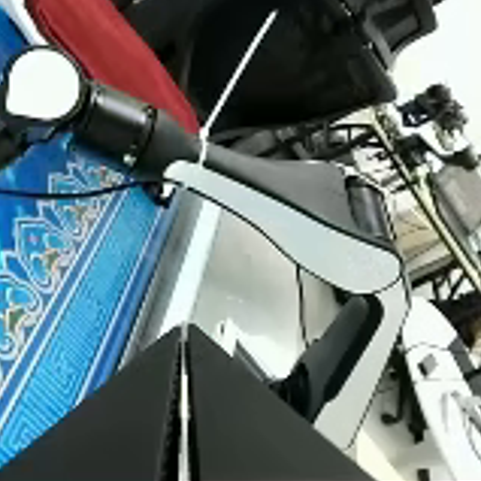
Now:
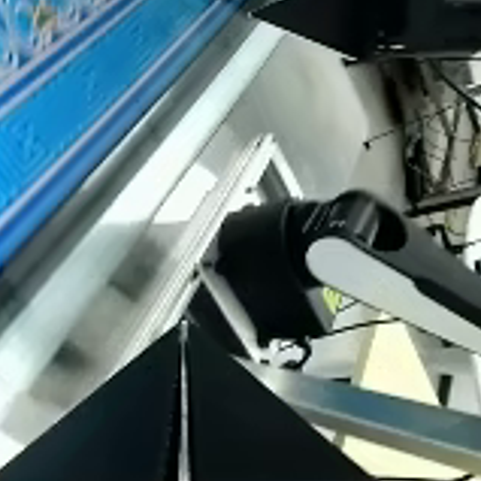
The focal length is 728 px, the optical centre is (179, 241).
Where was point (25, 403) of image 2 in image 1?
out of view
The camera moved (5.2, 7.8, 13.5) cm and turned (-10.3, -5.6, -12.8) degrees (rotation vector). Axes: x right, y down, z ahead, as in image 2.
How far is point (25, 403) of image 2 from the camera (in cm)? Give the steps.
In image 1: out of view, so can't triangulate
Depth: about 51.0 cm
